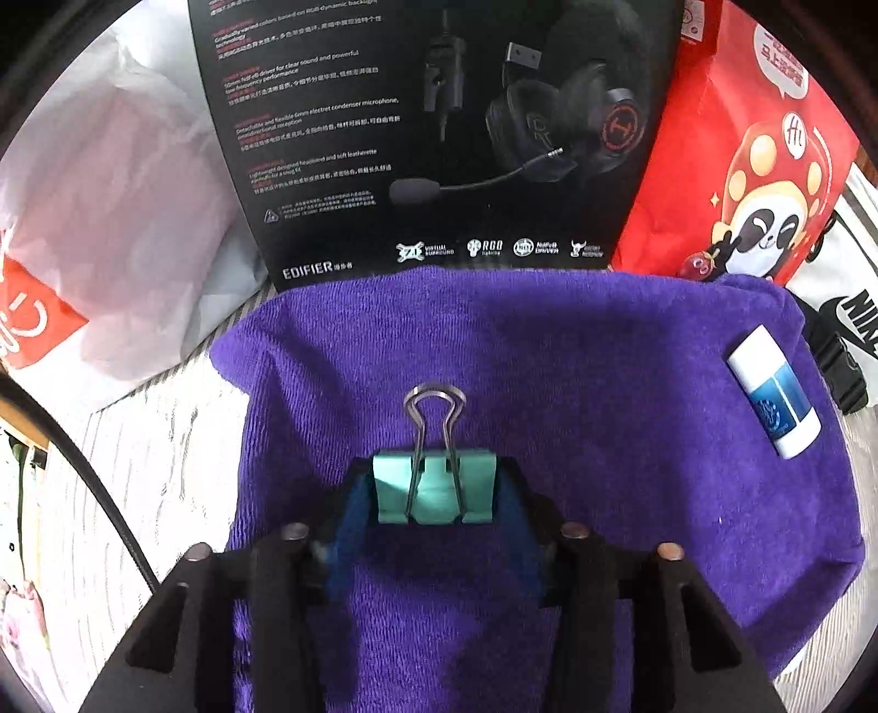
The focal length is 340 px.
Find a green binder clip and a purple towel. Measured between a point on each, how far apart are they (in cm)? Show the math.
Green binder clip: pixel (434, 486), depth ≈ 10.9 cm
Purple towel: pixel (602, 379), depth ≈ 14.2 cm
Difference in the image plane ≈ 8.6 cm
Depth difference = 14.2 - 10.9 = 3.3 cm
Straight-line distance = √(difference in the image plane² + depth difference²) = √(8.6² + 3.3²) = 9.2 cm
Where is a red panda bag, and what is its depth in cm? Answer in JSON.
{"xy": [687, 226], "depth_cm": 13.7}
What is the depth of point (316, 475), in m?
0.116
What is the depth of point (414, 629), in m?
0.096
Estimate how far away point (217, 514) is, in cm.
12.0
